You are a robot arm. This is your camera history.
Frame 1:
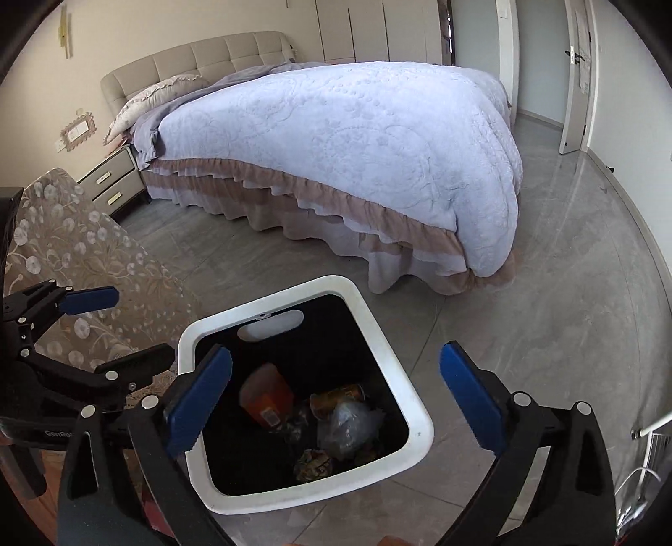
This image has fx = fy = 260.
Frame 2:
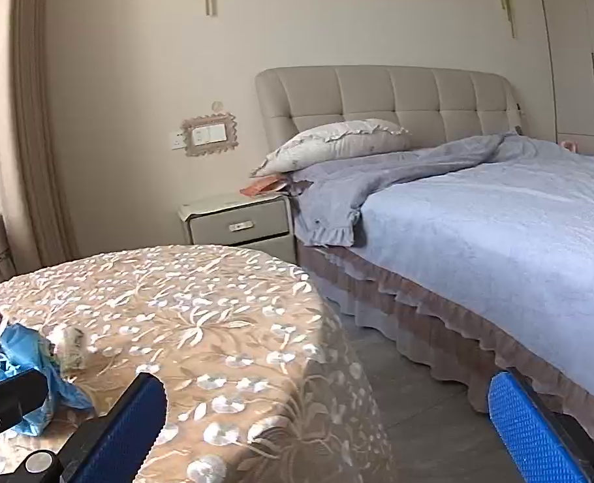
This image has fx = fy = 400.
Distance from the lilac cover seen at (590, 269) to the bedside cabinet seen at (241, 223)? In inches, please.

56 in

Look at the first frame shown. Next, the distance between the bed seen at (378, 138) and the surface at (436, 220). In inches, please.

6 in

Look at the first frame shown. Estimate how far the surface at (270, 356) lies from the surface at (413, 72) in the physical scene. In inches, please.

19 in

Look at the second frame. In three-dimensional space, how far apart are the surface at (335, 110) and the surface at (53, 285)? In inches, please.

68 in

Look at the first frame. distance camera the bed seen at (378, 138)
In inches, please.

14 in

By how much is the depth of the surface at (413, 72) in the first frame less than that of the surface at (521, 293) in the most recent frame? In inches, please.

15 in

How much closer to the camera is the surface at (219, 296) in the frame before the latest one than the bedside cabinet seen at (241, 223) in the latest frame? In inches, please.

43 in

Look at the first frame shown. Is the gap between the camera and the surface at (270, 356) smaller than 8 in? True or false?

False

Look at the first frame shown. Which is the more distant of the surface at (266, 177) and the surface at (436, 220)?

The surface at (266, 177)

